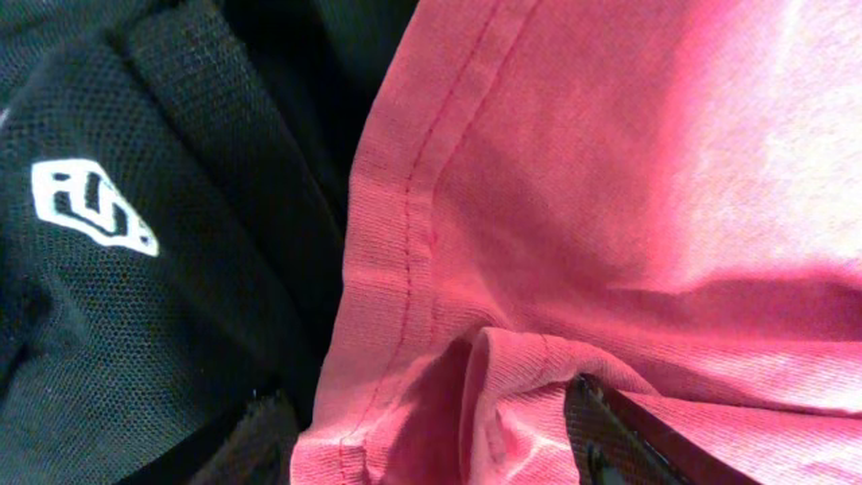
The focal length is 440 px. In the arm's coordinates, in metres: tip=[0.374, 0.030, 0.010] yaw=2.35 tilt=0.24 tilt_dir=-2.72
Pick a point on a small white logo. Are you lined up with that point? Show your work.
Small white logo: pixel (78, 201)
Where the gripper would land: (429, 392)
Error right in the image ~ -0.058 m
Error up in the image ~ 0.045 m
Image right, in the arm's axes = (cos(yaw), sin(yaw)) = (cos(2.35), sin(2.35)) = (-0.703, 0.711)
Image up, in the arm's axes = (-sin(yaw), cos(yaw)) = (-0.711, -0.703)
Move = error right * image right + error up * image up = -0.058 * (-0.703, 0.711) + 0.045 * (-0.711, -0.703) = (0.009, -0.073) m
Target = tip + move = (0.374, 0.030) + (0.009, -0.073) = (0.383, -0.043) m
Length of the move = sqrt(0.009**2 + (-0.073)**2) = 0.074 m
Lined up (within 0.02 m)? 0.074 >= 0.02, so no
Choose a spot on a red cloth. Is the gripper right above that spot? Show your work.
Red cloth: pixel (606, 228)
Where the gripper would land: (429, 392)
Error right in the image ~ 0.041 m
Error up in the image ~ 0.036 m
Image right, in the arm's axes = (cos(yaw), sin(yaw)) = (cos(2.35), sin(2.35)) = (-0.703, 0.711)
Image up, in the arm's axes = (-sin(yaw), cos(yaw)) = (-0.711, -0.703)
Move = error right * image right + error up * image up = 0.041 * (-0.703, 0.711) + 0.036 * (-0.711, -0.703) = (-0.054, 0.004) m
Target = tip + move = (0.374, 0.030) + (-0.054, 0.004) = (0.320, 0.034) m
Length of the move = sqrt((-0.054)**2 + 0.004**2) = 0.054 m
Lined up (within 0.02 m)? 0.054 >= 0.02, so no
